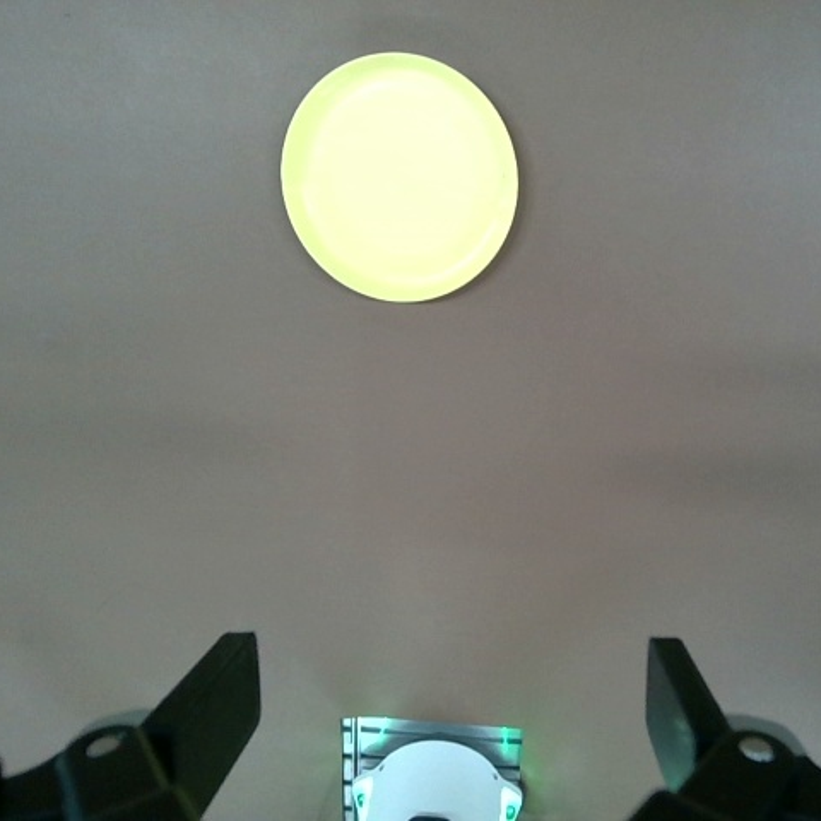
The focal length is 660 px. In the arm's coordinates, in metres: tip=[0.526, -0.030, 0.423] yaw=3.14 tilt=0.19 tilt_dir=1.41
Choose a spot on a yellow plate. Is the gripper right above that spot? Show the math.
Yellow plate: at (399, 153)
Spot straight below the gripper: (499, 334)
Error right in the image ≈ -0.076 m
Error up in the image ≈ 0.147 m
Image right, in the arm's axes = (cos(yaw), sin(yaw)) = (cos(3.14), sin(3.14)) = (-1.000, 0.002)
Image up, in the arm's axes = (-sin(yaw), cos(yaw)) = (-0.002, -1.000)
Move = error right × image right + error up × image up = -0.076 × (-1.000, 0.002) + 0.147 × (-0.002, -1.000) = (0.076, -0.147) m
New position = tip + move = (0.526, -0.030) + (0.076, -0.147) = (0.602, -0.177) m
Distance to move = √(0.076² + (-0.147)²) = 0.165 m
Lined up (within 0.02 m)? 0.165 ≥ 0.02, so no
